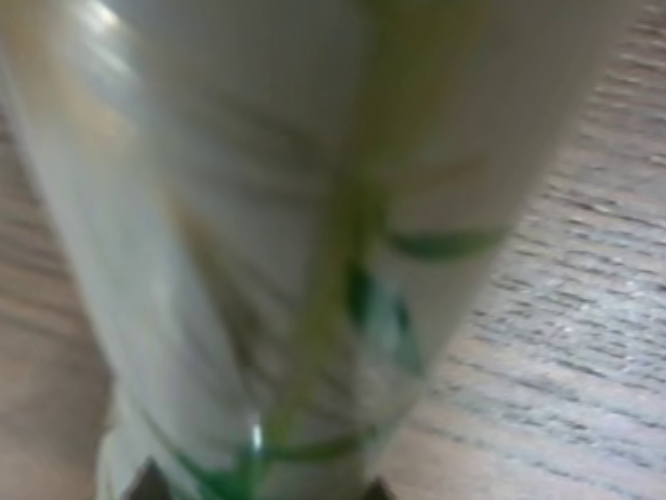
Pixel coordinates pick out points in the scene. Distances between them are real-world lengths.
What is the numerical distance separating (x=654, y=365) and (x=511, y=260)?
31mm

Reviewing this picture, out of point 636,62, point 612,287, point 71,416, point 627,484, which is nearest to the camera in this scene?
point 636,62

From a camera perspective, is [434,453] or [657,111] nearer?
[657,111]

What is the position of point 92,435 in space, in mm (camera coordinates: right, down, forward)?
(-62, 48, 146)

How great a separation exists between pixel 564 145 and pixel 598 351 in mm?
38

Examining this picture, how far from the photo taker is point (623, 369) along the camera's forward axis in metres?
0.104

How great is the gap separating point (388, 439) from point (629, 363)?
4.7 cm

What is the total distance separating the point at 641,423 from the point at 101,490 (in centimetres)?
13.5

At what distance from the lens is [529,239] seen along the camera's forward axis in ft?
0.300

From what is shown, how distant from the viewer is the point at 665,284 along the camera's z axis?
3.65 inches

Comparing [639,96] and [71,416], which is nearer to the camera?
[639,96]

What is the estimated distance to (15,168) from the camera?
0.321 ft

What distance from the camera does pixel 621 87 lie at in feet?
0.251

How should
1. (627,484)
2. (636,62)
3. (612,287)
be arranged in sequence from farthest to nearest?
1. (627,484)
2. (612,287)
3. (636,62)

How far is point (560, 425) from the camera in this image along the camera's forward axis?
11.4 cm

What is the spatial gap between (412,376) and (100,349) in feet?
0.218

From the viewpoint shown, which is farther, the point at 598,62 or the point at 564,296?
the point at 564,296

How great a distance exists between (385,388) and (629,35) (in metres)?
0.070

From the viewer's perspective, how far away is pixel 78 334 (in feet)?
0.402

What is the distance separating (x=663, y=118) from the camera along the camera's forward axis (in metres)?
0.078

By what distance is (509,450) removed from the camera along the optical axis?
0.397 feet

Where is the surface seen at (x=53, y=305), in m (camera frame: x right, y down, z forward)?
(-0.059, 0.012, 0.118)

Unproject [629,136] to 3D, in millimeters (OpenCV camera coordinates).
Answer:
(38, -15, 80)
